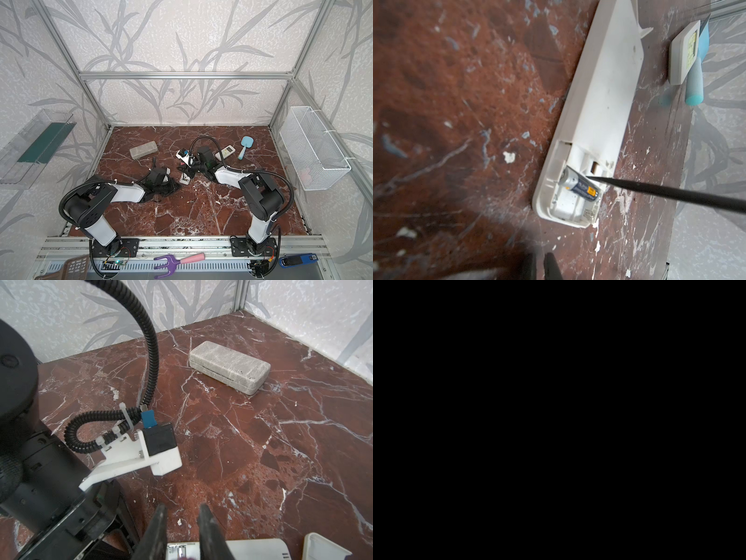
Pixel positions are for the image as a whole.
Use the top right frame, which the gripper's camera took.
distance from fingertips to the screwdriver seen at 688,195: 7.3 centimetres
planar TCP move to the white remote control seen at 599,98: right: 3.3 centimetres and up: 7.2 centimetres
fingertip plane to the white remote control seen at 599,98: 3.9 centimetres
